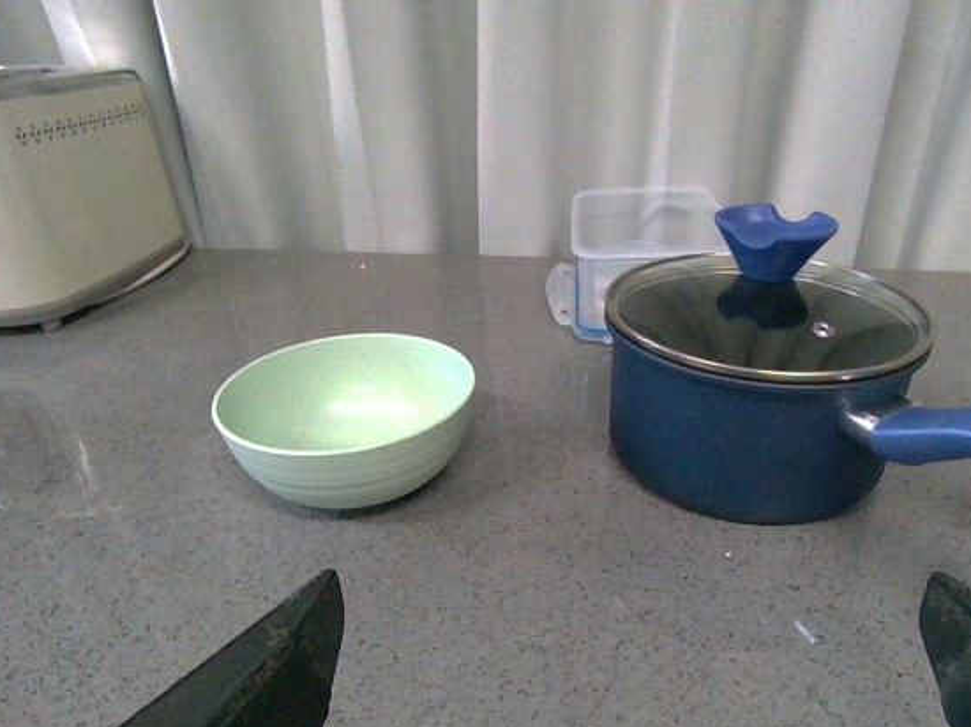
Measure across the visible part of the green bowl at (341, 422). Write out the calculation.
Actual size ≈ 12.3 cm
Edges: (214, 420), (468, 420)
Apparent size = 468 - 214 = 254 px
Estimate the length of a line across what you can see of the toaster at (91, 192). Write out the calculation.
Actual size ≈ 20.2 cm
Edges: (91, 71), (91, 304)
Apparent size = 304 - 71 = 233 px
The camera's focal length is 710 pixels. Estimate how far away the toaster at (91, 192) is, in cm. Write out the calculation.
Depth = focal length · actual size / apparent size = 710 · 20.2 / 233 = 61.6 cm
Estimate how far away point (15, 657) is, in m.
0.285
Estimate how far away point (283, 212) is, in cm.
75.7
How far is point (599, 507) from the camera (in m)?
0.371
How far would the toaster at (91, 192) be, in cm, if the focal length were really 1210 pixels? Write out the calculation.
Depth = focal length · actual size / apparent size = 1210 · 20.2 / 233 = 104.9 cm
